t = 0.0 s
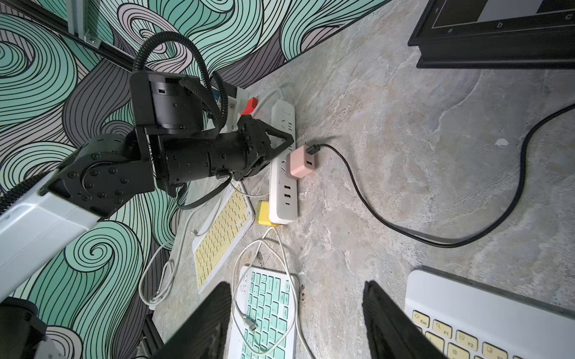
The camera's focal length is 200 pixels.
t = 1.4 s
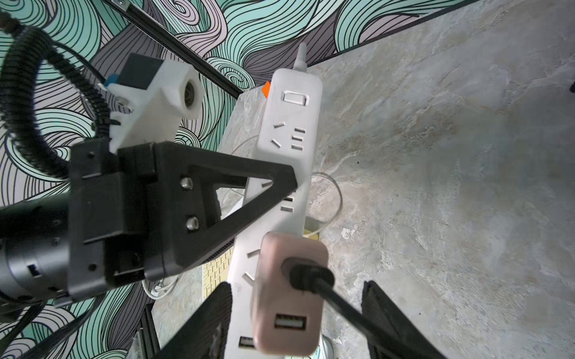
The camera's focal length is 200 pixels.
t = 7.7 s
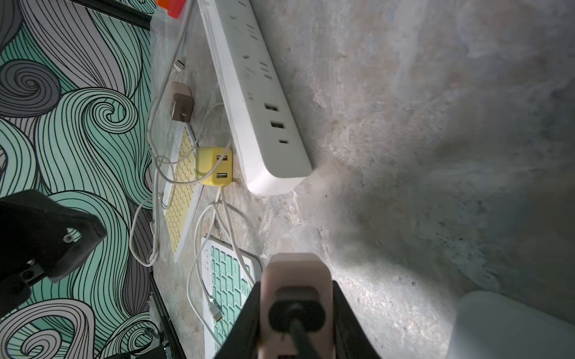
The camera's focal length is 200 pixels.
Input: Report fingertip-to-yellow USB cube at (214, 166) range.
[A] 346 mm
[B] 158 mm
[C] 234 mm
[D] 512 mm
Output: B
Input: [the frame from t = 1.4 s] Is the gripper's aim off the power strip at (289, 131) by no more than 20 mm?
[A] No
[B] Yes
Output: A
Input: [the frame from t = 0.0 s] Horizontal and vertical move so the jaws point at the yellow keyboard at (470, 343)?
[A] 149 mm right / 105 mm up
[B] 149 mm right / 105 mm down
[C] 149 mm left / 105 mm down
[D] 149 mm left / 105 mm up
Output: B
